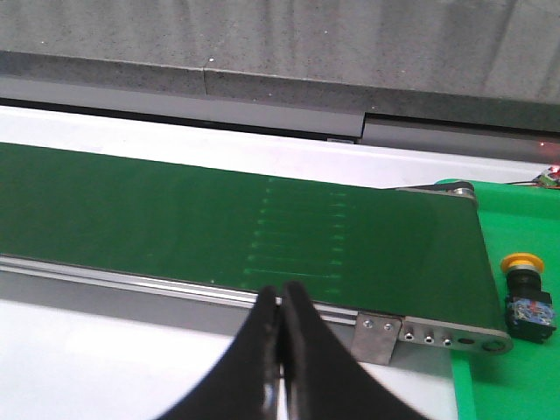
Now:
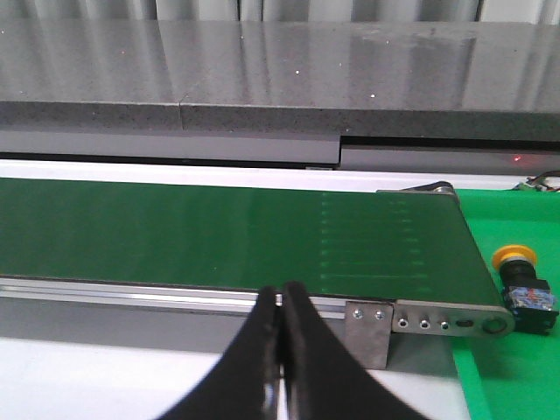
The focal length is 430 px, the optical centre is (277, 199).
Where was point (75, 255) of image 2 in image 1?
[107, 242]
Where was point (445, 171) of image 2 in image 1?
[470, 154]
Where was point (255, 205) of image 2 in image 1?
[276, 197]
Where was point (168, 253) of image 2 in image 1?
[193, 247]
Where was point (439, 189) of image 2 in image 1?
[460, 190]
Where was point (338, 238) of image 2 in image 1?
[355, 241]
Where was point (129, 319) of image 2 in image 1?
[156, 297]
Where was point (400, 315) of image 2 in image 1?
[407, 330]
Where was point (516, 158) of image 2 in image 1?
[542, 146]
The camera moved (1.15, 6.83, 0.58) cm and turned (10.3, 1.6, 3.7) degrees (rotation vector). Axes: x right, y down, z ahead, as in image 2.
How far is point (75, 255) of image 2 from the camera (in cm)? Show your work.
Match in image 1: (107, 242)
Lens distortion: small
With the camera's turn undone = (107, 242) rotated by (-10.3, -1.6, -3.7) degrees = (92, 335)
Parallax in y = 335 - 255 = 80 px
Pixels from centre = 335 - 199 = 136 px
Depth = (focal length * move down - pixels from centre * move ahead) / parallax = (430 * 6.83 - 136 * 0.58) / 80 = (2936.9 - 78.88) / 80 = 2858.02 / 80 = 35.7 cm
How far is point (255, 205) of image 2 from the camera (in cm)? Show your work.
Match in image 1: (276, 197)
Lens distortion: small
With the camera's turn undone = (276, 197) rotated by (-10.3, -1.6, -3.7) degrees = (266, 276)
Parallax in y = 276 - 205 = 71 px
Pixels from centre = 276 - 199 = 77 px
Depth = (focal length * move down - pixels from centre * move ahead) / parallax = (430 * 6.83 - 77 * 0.58) / 71 = (2936.9 - 44.66) / 71 = 2892.24 / 71 = 40.7 cm
